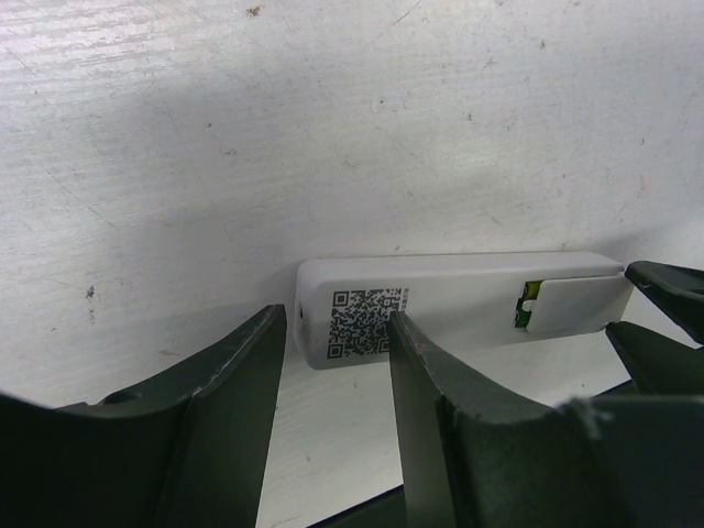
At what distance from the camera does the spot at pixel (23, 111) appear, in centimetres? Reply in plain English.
11.2 centimetres.
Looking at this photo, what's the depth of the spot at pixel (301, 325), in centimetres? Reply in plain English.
Close to 14.9 centimetres.
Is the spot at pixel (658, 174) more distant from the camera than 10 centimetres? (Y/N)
Y.
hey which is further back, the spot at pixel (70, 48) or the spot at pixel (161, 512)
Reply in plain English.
The spot at pixel (70, 48), I'd say.
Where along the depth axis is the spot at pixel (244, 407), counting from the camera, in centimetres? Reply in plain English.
The spot at pixel (244, 407) sits about 10.0 centimetres away.
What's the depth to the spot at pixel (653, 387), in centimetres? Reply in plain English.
16.4 centimetres.
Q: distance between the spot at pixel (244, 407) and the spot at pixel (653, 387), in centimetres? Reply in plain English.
Around 15.5 centimetres, point to point.
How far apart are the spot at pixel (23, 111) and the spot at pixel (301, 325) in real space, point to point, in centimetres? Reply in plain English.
Estimated: 9.9 centimetres.
